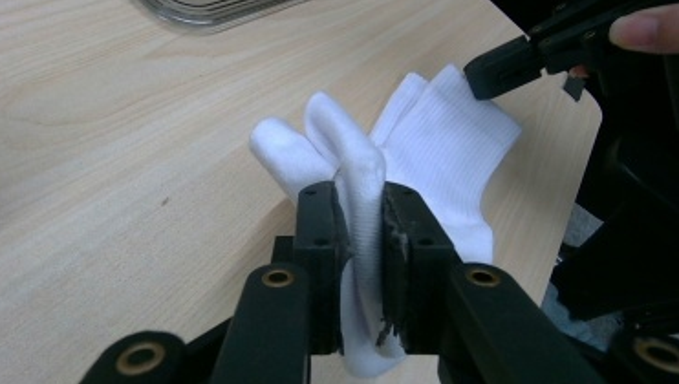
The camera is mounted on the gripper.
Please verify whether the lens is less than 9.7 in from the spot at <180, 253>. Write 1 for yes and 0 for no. 1
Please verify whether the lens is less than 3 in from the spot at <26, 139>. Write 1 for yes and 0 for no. 0
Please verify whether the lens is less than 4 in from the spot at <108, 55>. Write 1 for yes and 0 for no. 0
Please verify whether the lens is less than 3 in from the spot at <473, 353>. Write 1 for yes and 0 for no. 1
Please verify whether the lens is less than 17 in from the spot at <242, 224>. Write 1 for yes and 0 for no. 1
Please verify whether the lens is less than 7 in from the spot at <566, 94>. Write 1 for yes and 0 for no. 0
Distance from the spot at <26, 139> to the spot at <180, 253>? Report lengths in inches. 3.1 in
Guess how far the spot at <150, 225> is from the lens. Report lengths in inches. 6.5 in
